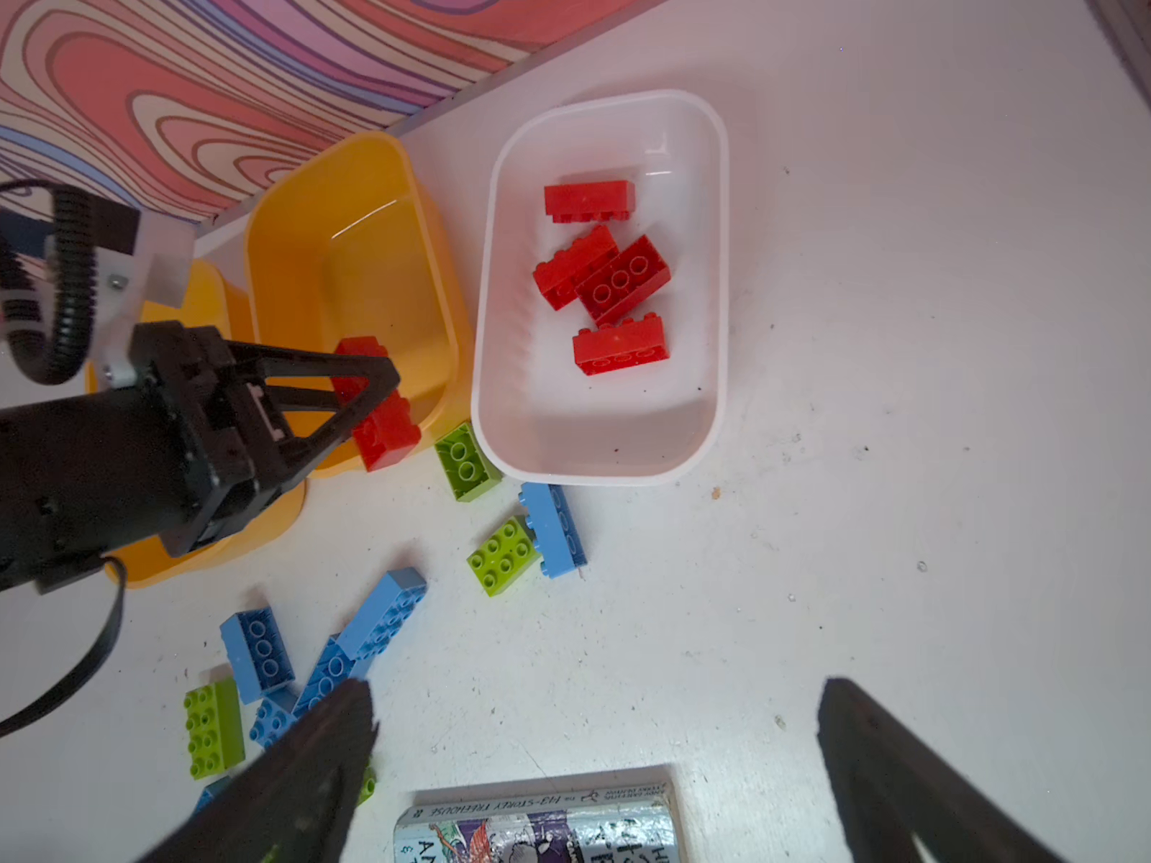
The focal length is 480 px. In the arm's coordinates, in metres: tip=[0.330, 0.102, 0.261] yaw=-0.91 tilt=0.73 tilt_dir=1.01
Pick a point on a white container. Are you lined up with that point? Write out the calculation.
White container: at (624, 426)
Going straight down, the gripper lands at: (691, 585)
Error right in the picture ≈ -0.044 m
Error up in the picture ≈ 0.104 m
Picture right, in the arm's axes = (cos(yaw), sin(yaw)) = (cos(-0.91), sin(-0.91)) = (0.614, -0.790)
Picture up, in the arm's axes = (-sin(yaw), cos(yaw)) = (0.790, 0.614)
Move = error right × picture right + error up × picture up = -0.044 × (0.614, -0.790) + 0.104 × (0.790, 0.614) = (0.055, 0.099) m
New position = tip + move = (0.330, 0.102) + (0.055, 0.099) = (0.385, 0.201) m
Distance to move = √(0.055² + 0.099²) = 0.113 m
Lined up (within 0.02 m)? 0.113 ≥ 0.02, so no
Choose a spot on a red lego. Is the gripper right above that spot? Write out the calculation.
Red lego: at (624, 346)
Going straight down, the gripper lands at: (691, 585)
Error right in the picture ≈ -0.035 m
Error up in the picture ≈ 0.149 m
Picture right, in the arm's axes = (cos(yaw), sin(yaw)) = (cos(-0.91), sin(-0.91)) = (0.614, -0.790)
Picture up, in the arm's axes = (-sin(yaw), cos(yaw)) = (0.790, 0.614)
Move = error right × picture right + error up × picture up = -0.035 × (0.614, -0.790) + 0.149 × (0.790, 0.614) = (0.096, 0.119) m
New position = tip + move = (0.330, 0.102) + (0.096, 0.119) = (0.426, 0.221) m
Distance to move = √(0.096² + 0.119²) = 0.153 m
Lined up (within 0.02 m)? 0.153 ≥ 0.02, so no
